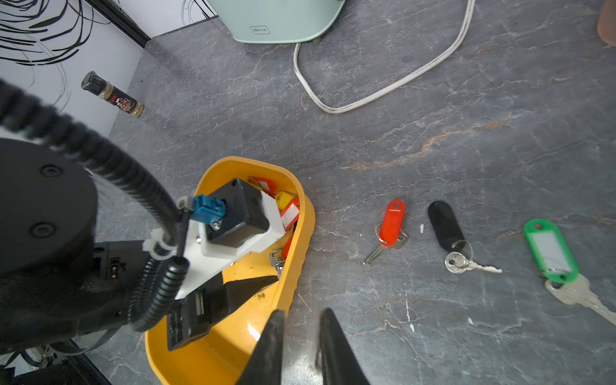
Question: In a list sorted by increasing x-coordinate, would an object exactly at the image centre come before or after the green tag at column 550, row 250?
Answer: Before.

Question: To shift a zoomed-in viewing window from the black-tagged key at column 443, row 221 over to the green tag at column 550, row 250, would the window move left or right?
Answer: Right.

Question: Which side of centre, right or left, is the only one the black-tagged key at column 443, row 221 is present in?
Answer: Right.

